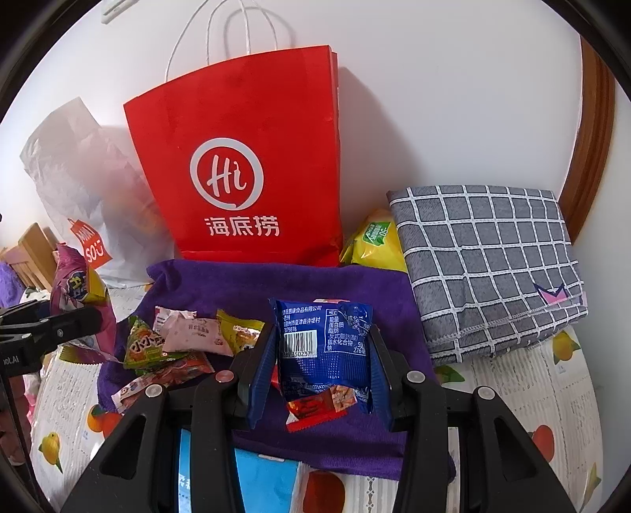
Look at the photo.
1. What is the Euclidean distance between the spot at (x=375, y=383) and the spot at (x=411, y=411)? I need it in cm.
2.3cm
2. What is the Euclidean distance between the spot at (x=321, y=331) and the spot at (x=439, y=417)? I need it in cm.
5.9cm
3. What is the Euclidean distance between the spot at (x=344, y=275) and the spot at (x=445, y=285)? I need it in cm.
11.6cm
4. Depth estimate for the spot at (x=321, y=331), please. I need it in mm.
100mm
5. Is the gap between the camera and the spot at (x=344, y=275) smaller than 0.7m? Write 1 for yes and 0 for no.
1
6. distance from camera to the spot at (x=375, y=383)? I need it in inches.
3.3in
